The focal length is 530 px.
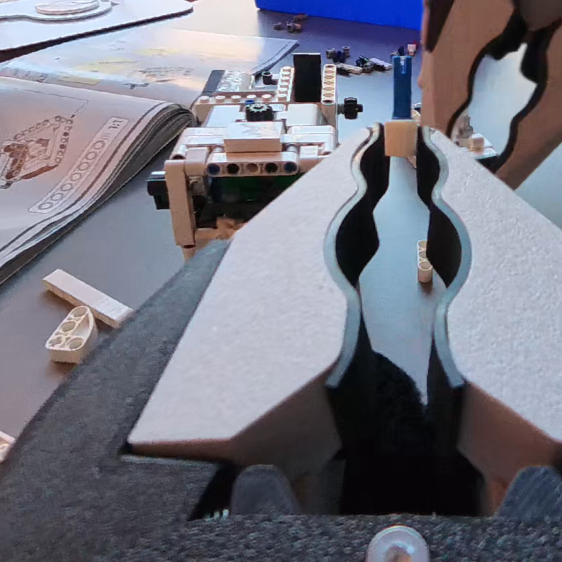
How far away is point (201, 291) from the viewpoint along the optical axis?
0.092 meters

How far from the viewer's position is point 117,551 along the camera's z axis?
6.5 centimetres

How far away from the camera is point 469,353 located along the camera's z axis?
7.4cm

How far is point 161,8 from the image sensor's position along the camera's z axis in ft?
2.017

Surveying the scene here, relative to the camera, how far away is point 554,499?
57mm

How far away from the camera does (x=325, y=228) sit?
0.325 feet

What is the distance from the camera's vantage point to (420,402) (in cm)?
20.5

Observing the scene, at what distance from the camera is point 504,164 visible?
20.8 cm
